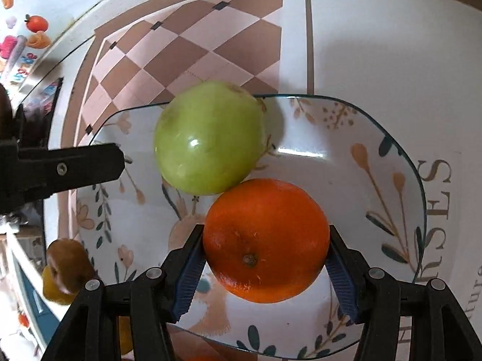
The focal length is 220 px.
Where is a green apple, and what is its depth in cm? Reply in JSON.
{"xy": [208, 139], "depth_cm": 8.9}
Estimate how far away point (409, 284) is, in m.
0.06
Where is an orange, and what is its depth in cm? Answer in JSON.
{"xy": [266, 233], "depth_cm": 8.5}
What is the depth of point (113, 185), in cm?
17.5
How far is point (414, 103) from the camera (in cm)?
12.5
